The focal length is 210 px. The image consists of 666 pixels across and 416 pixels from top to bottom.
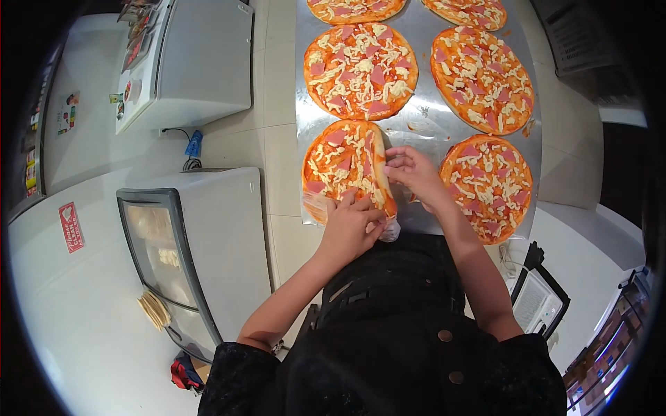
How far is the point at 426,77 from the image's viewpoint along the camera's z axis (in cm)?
34.0

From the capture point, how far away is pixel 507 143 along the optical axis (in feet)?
1.044

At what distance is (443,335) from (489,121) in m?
0.409

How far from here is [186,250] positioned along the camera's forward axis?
2.573 ft

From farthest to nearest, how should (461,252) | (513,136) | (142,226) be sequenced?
(142,226), (513,136), (461,252)

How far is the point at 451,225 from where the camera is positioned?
0.906 ft

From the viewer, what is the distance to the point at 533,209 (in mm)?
346

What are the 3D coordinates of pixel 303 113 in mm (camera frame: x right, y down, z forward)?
(-71, -240, 435)

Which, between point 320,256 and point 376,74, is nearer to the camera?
point 320,256

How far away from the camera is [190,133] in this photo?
54.66 inches

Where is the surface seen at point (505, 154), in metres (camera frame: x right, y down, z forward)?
(0.361, -0.139, 0.328)

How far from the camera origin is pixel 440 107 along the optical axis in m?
0.352

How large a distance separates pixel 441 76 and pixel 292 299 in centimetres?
49.0

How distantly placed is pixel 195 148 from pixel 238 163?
487 mm

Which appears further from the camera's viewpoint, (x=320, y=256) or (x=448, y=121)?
(x=448, y=121)

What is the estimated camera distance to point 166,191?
0.711 meters

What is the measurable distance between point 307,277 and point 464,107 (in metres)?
0.431

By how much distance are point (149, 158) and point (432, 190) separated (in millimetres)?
1930

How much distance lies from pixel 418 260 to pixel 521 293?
0.916 m

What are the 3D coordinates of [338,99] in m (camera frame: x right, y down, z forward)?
(0.007, -0.251, 0.393)

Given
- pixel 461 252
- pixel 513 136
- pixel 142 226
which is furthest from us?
pixel 142 226

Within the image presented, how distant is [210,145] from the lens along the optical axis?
143.0 centimetres

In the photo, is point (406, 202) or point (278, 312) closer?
point (278, 312)
